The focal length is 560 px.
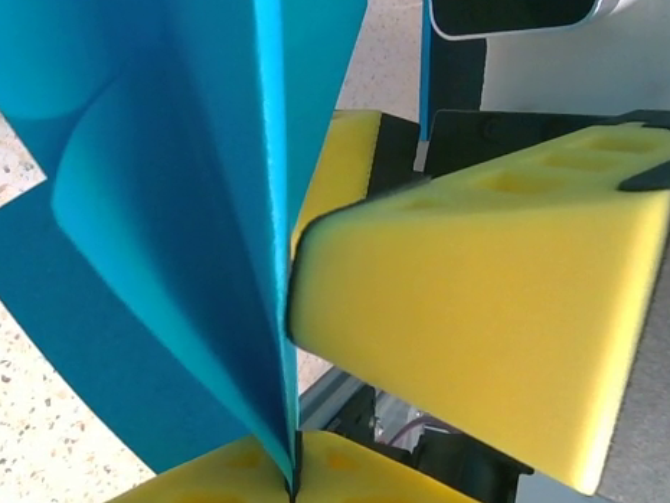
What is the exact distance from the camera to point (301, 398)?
426 millimetres

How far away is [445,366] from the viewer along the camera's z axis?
6.6cm

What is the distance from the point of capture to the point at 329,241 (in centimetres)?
6.9

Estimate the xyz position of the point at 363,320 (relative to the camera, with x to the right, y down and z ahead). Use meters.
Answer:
(0.003, 0.008, 0.069)

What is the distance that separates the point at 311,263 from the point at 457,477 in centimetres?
37.2

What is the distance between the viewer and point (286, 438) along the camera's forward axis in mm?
74

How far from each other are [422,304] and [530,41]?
92 mm

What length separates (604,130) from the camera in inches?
3.54

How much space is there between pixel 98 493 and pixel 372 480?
0.692ft

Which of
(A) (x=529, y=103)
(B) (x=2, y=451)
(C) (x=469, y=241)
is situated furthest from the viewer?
(B) (x=2, y=451)

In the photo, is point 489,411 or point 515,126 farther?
point 515,126

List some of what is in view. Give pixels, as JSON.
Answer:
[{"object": "paper", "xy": [173, 126]}]

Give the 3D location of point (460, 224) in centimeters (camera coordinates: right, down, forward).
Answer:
(1.3, -0.3, 6.2)

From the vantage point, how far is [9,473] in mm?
195

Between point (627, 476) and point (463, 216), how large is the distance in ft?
0.110

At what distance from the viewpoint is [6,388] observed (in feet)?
0.627

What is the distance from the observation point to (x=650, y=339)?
59mm

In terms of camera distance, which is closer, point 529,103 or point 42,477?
point 529,103
